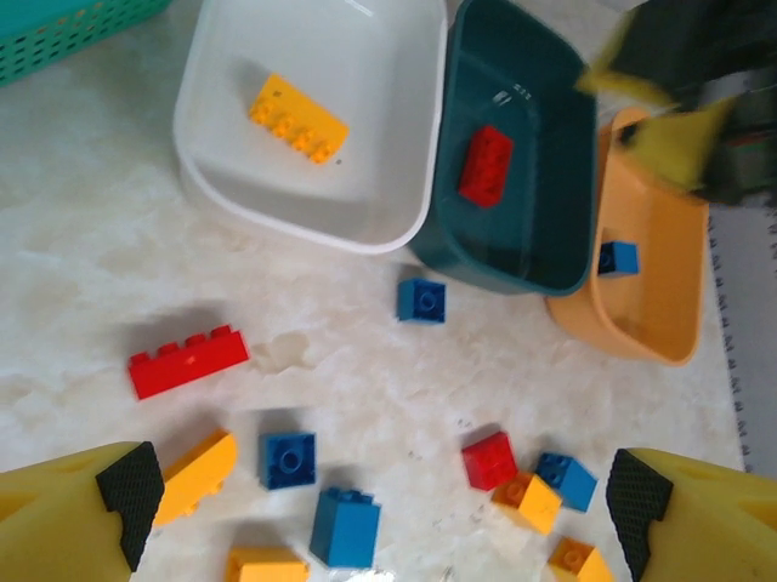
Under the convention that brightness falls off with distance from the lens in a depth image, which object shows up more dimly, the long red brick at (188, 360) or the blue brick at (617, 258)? The blue brick.
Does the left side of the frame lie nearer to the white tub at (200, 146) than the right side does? Yes.
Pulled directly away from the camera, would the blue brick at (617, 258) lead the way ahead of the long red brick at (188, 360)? Yes.
